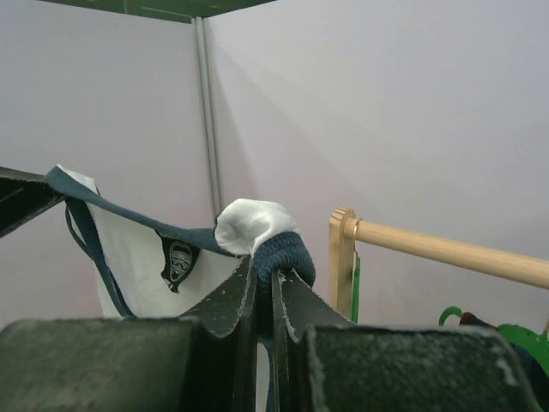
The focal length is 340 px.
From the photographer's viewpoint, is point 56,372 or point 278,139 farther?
point 278,139

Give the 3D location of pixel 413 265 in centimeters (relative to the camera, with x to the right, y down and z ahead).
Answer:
(29.8, 12.2, 72.0)

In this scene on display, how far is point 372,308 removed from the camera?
0.82 meters

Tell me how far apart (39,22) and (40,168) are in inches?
11.17

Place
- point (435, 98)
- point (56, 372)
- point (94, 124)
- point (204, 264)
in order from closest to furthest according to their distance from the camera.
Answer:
point (56, 372)
point (204, 264)
point (435, 98)
point (94, 124)

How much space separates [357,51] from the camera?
663 millimetres

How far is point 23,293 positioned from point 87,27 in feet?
1.92

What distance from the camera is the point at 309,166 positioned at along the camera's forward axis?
0.82m

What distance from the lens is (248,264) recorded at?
0.388 feet

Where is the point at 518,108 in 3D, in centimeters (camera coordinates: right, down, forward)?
(38.6, -15.9, 52.5)

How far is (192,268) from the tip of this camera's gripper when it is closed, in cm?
8.0

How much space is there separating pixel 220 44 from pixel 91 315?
769 mm

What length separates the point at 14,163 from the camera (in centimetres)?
65.6

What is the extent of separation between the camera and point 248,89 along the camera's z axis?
873mm

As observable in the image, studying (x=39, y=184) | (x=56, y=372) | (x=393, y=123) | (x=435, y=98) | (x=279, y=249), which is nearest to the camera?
(x=56, y=372)

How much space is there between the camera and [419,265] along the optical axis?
2.335ft

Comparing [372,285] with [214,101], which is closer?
[372,285]

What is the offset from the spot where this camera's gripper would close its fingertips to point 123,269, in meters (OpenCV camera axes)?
(-0.114, 0.027, 0.113)

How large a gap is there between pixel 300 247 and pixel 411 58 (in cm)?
60.8

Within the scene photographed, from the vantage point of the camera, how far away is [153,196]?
2.957ft

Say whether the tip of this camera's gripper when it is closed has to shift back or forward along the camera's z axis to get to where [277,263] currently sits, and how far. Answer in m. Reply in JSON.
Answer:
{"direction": "back", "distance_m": 0.033}

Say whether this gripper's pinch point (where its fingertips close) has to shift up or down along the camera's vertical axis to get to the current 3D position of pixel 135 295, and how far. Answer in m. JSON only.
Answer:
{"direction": "down", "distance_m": 0.047}

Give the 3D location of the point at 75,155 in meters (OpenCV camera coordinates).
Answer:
(-0.441, -0.117, 0.736)

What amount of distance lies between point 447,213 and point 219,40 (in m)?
0.71

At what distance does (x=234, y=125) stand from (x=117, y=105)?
301 millimetres

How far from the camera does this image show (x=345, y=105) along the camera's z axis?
0.71 metres

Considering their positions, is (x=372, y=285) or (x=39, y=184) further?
(x=372, y=285)
